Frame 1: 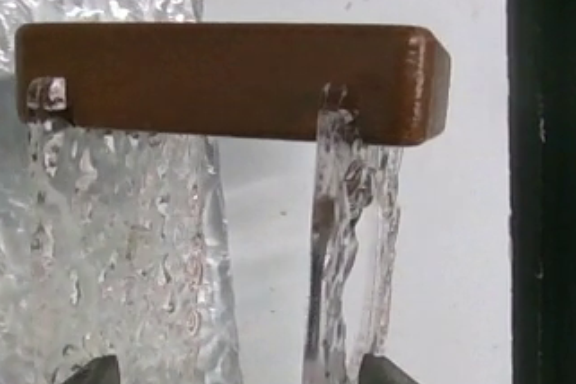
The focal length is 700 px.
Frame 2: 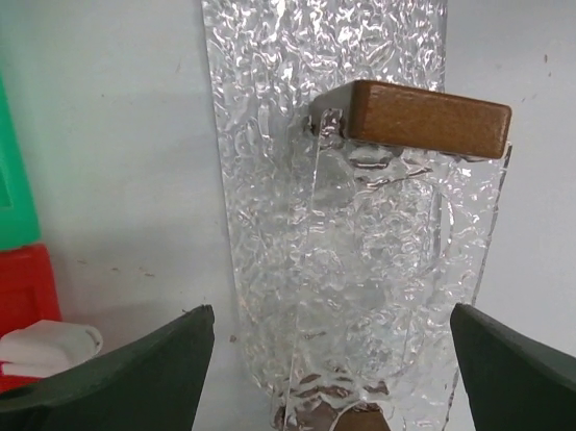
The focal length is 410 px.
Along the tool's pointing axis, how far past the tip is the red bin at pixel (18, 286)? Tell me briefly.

About 1.0 cm, forward only.

